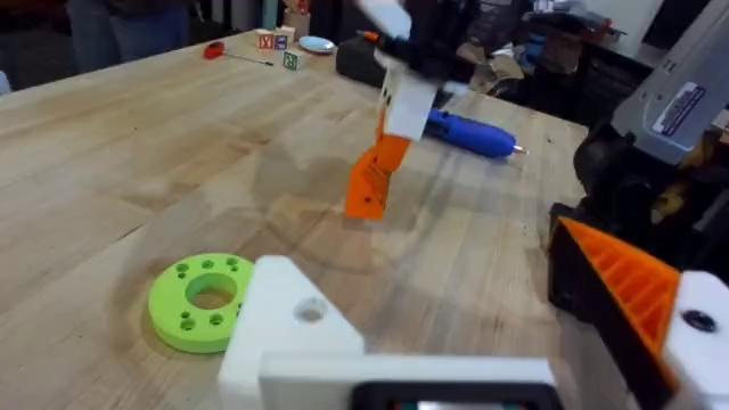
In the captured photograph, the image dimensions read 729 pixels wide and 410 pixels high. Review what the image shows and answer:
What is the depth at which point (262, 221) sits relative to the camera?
0.433 metres

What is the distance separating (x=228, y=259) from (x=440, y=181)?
32.5 centimetres

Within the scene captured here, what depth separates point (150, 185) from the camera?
1.462 ft

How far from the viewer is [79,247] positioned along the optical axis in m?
0.359

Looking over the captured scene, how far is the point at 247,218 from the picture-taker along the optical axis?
0.434 meters

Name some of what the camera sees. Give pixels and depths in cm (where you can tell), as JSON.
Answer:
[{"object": "blue screwdriver", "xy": [473, 134], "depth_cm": 65.4}, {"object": "bright green ring disc", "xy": [204, 298]}, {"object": "bare white holder", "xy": [294, 330], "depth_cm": 10.0}]

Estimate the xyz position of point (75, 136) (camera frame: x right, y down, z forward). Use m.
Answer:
(-0.339, -0.087, 0.491)

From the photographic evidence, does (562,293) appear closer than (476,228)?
Yes

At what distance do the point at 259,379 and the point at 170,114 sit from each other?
57.3 centimetres

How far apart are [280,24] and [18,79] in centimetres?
220.8

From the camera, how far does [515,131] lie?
0.784 metres

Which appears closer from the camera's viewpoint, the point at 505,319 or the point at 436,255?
the point at 505,319

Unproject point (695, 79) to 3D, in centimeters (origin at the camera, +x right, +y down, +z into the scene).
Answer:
(25.1, -9.8, 31.1)

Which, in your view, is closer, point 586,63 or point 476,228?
point 476,228

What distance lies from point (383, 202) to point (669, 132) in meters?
0.252

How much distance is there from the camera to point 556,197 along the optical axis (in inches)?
23.76

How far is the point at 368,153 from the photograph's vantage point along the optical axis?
40.6cm

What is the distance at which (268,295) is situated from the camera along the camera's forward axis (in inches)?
4.42
